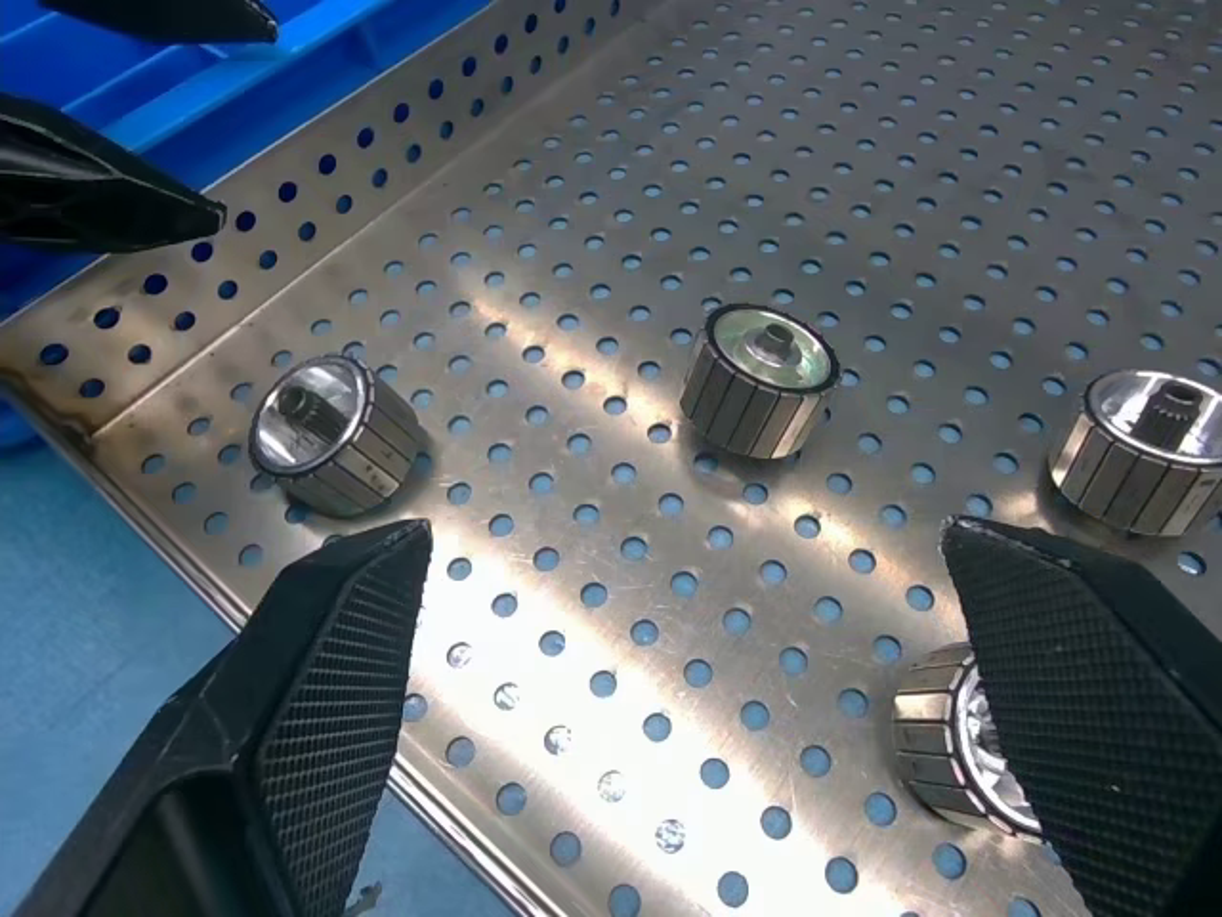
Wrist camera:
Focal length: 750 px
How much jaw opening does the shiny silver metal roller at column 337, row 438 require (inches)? 1.7
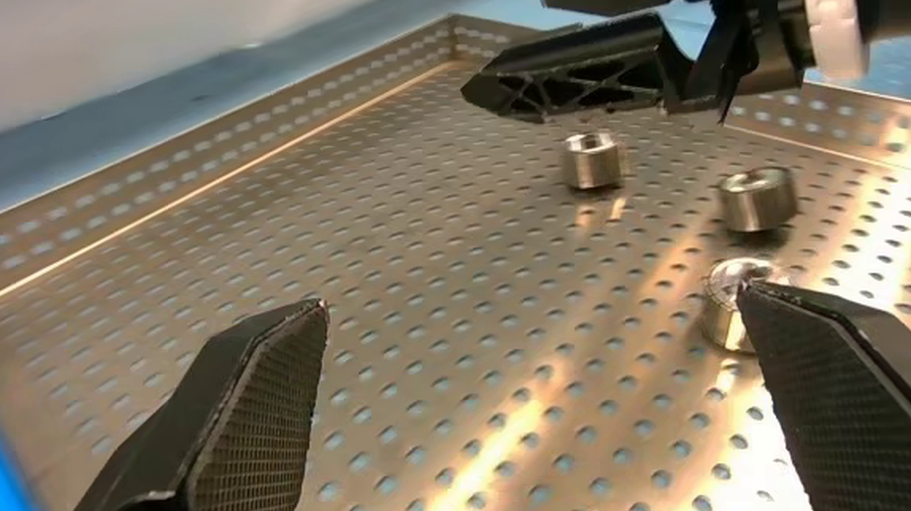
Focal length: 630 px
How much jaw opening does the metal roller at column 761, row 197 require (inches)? 1.5
